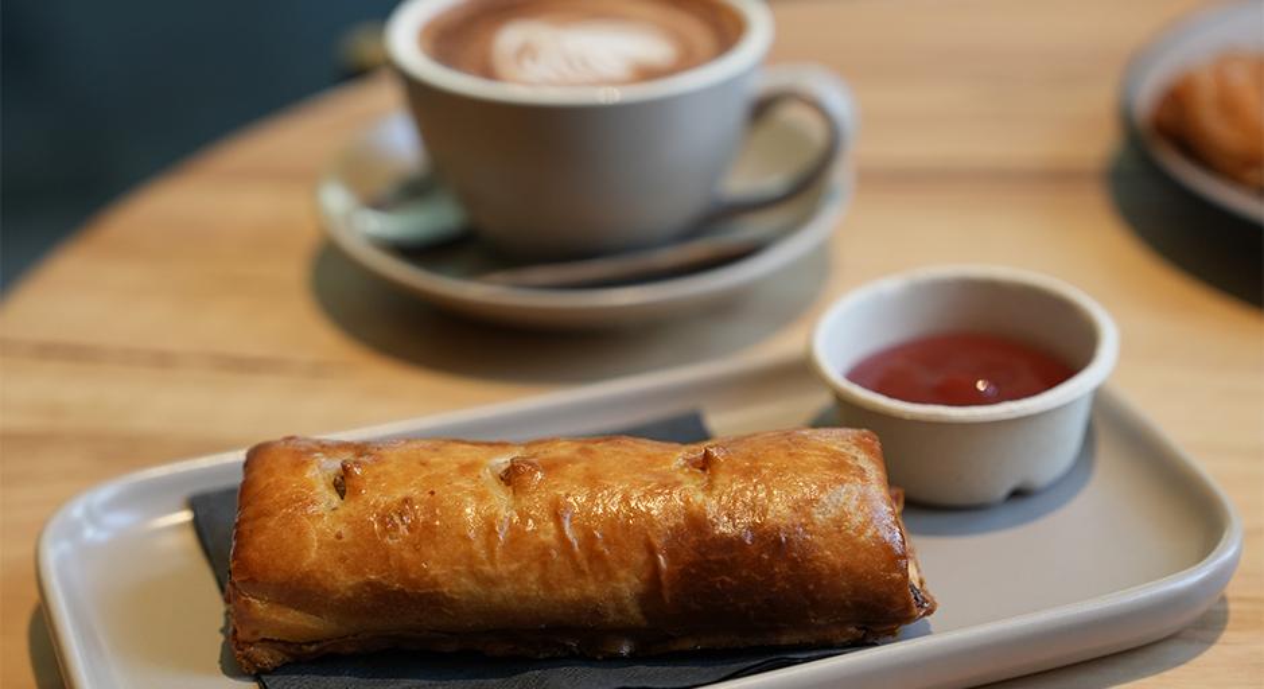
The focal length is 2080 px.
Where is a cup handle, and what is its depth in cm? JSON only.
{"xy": [824, 105], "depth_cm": 59.3}
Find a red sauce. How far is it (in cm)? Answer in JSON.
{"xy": [960, 370], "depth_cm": 50.6}
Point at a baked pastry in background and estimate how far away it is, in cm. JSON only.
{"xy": [566, 547], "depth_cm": 44.4}
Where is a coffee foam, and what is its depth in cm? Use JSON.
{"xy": [580, 51], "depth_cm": 57.9}
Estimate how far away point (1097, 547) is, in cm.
47.7
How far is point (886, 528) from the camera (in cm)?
44.6
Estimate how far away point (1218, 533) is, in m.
0.470
